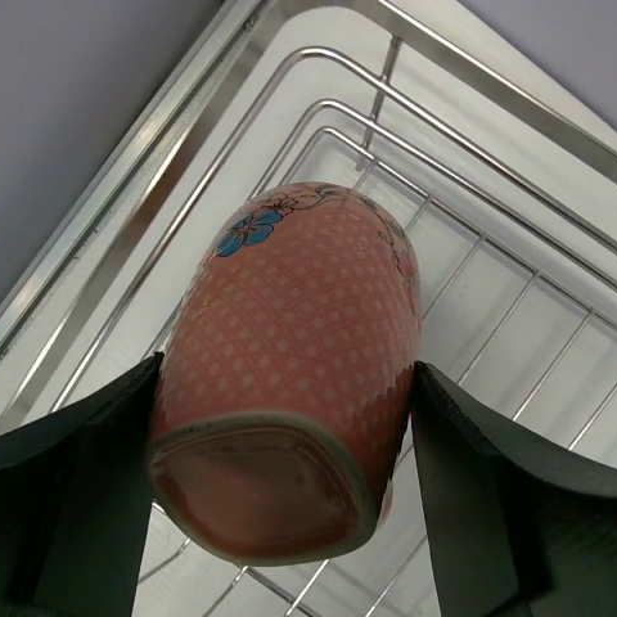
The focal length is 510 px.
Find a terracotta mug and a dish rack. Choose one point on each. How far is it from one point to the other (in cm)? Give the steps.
Terracotta mug: at (282, 411), depth ≈ 10.6 cm
Dish rack: at (564, 318), depth ≈ 24.9 cm
Difference in the image plane ≈ 13.3 cm
Depth difference = 24.9 - 10.6 = 14.3 cm
Total distance = sqrt(difference in the image plane^2 + depth difference^2) = sqrt(13.3^2 + 14.3^2) = 19.5 cm
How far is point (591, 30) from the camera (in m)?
0.208
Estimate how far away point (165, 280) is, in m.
0.261
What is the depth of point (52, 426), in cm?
9.4
